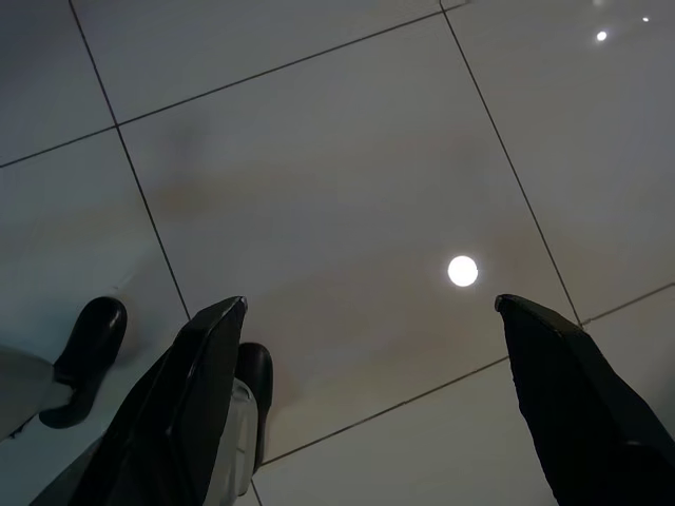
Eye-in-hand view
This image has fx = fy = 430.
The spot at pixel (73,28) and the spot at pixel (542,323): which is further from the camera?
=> the spot at pixel (73,28)
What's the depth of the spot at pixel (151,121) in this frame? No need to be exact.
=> ~0.67 m
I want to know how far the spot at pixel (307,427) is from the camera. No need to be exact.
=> ~0.65 m
